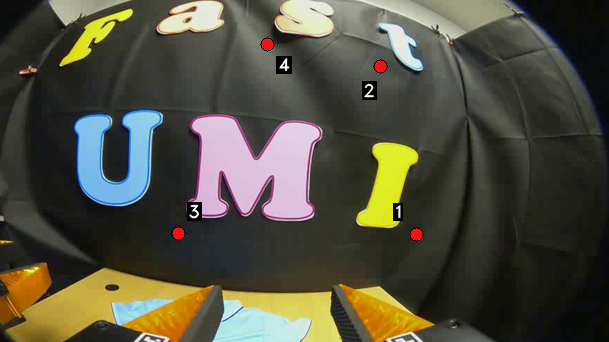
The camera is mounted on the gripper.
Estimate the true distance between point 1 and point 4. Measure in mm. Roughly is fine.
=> Looks like 863 millimetres.
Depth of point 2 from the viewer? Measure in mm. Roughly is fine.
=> About 645 millimetres from the camera.
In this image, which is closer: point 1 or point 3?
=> point 3
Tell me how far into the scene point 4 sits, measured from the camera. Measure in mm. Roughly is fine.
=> Around 542 millimetres.
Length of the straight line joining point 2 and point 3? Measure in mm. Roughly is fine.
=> roughly 863 millimetres
